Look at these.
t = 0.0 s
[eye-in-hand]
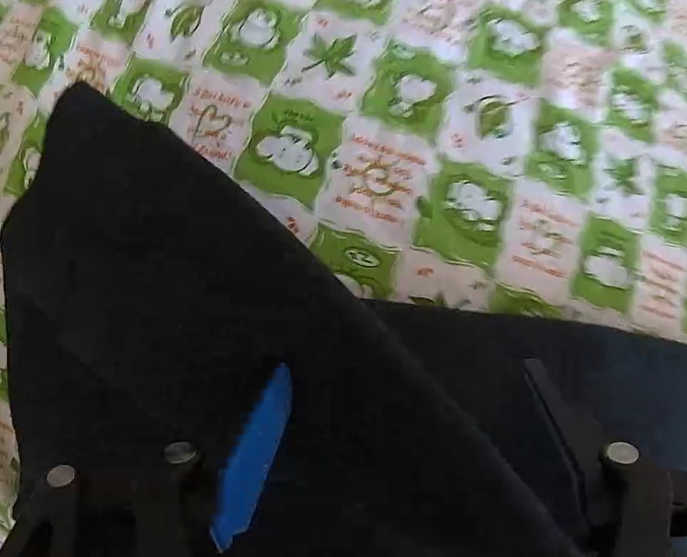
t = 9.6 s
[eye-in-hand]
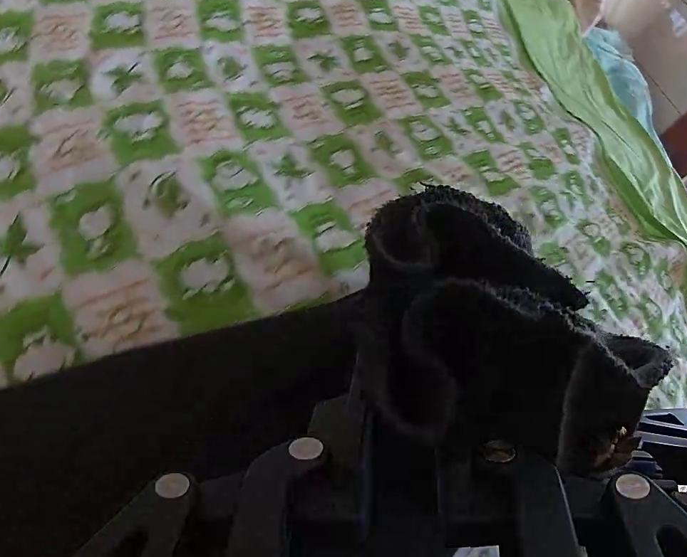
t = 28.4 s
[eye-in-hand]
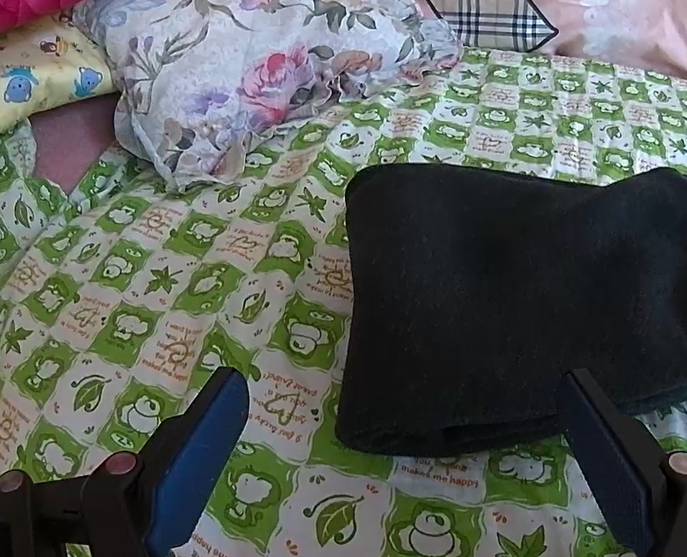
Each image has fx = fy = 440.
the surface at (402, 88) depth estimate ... 17.5in
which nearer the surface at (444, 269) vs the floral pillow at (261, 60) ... The surface at (444, 269)
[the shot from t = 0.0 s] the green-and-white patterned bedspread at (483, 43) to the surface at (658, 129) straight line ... 4.8in
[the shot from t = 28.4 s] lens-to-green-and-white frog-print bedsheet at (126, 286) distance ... 10.6in
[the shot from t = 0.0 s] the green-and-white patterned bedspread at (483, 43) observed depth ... 7.6in
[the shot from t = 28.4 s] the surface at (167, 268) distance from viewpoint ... 11.1in
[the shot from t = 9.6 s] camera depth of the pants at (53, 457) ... 4.2in
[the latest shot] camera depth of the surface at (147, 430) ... 7.7in
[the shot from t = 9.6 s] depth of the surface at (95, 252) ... 6.7in
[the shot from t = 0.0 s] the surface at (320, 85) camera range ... 7.6in
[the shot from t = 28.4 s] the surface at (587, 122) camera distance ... 14.5in
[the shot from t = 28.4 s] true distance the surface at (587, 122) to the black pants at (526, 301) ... 12.2in
